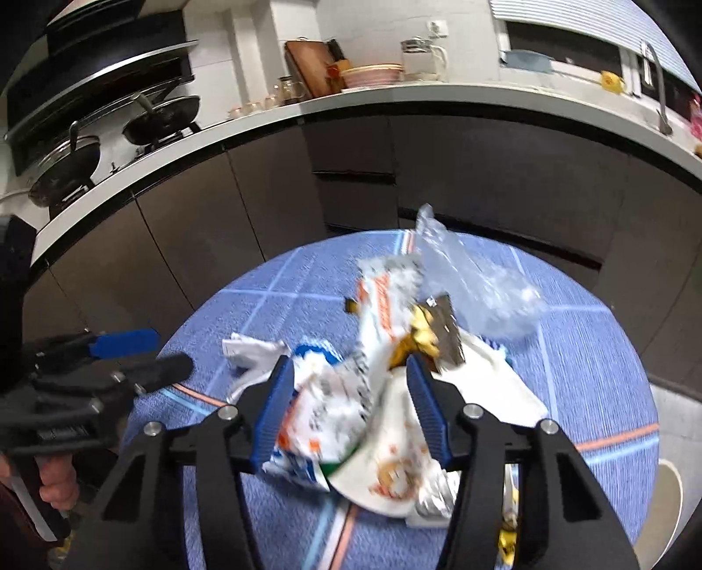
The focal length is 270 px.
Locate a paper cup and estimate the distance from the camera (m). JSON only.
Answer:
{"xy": [386, 447], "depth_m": 0.120}

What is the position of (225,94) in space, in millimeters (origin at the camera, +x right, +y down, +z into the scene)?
(-646, -1010, 997)

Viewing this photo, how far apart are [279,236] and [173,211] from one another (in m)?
0.409

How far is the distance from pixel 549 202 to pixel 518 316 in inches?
21.95

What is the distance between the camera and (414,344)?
0.169m

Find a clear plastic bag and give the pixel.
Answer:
(474, 281)

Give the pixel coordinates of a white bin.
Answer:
(667, 496)

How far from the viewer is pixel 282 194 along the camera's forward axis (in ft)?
2.917

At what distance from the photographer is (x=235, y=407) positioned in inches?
3.02

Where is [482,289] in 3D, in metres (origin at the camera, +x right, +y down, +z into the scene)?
(0.100, -0.002, 0.191)

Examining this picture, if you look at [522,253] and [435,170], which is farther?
[435,170]

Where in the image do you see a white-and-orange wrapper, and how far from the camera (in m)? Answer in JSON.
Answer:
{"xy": [382, 307], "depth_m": 0.162}

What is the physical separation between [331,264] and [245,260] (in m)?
0.596

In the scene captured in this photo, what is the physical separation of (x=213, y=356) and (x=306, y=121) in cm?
88.9

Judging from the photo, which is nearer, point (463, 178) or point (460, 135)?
point (460, 135)

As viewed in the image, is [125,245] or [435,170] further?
[435,170]

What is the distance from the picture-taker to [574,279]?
58.5cm

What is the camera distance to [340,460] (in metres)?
0.124

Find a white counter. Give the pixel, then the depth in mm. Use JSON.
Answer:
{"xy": [395, 97], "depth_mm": 594}

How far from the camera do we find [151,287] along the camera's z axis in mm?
598

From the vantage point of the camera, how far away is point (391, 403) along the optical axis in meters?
0.136

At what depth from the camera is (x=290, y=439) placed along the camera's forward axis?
11.6 cm
